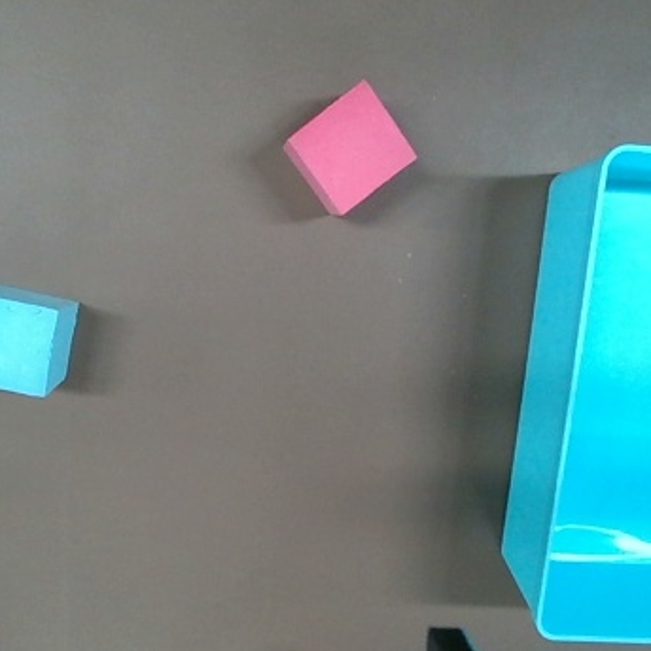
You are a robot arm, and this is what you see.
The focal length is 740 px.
Q1. Which sideways move, left or right, lines the gripper up with the table block @ [19, 332]?
A1. left

Q2. up or down in the image to move the gripper away from the table block @ [19, 332]?
A2. down

